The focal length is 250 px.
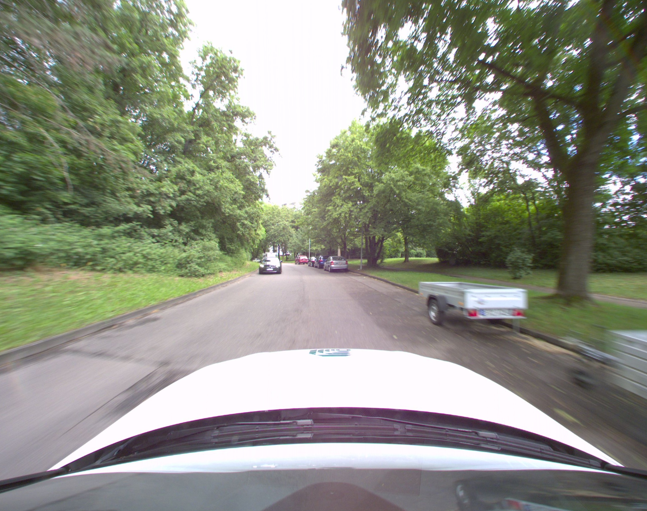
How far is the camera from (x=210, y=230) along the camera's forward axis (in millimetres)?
17727

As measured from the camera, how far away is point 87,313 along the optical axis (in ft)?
18.5

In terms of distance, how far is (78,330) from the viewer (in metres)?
4.88

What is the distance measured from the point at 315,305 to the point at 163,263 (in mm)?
8280

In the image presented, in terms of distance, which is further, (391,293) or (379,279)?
(379,279)

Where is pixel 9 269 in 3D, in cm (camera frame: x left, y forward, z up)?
(786, 649, -34)

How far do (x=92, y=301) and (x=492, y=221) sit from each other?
25820 millimetres

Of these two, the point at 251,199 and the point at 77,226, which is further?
the point at 251,199

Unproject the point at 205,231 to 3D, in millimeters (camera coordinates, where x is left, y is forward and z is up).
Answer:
(7833, 17081, 1593)

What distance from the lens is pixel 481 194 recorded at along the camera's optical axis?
2032 cm

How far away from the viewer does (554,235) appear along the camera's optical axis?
16729 millimetres

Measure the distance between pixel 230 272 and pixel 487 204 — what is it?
74.5ft

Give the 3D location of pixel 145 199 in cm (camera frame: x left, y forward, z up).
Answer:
(921, 1329, 288)

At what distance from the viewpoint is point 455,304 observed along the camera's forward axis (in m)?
5.14

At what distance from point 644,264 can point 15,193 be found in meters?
26.0

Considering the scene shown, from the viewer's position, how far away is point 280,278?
16.8 meters

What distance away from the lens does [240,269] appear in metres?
21.9

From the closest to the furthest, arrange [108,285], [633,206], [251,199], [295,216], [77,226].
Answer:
[108,285]
[77,226]
[633,206]
[251,199]
[295,216]

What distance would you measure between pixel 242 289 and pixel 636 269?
19.7m

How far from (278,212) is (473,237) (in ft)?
179

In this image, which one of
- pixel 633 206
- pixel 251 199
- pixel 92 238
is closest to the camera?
pixel 92 238

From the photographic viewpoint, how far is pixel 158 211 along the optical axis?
1413 centimetres

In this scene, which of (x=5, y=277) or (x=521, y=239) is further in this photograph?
(x=521, y=239)
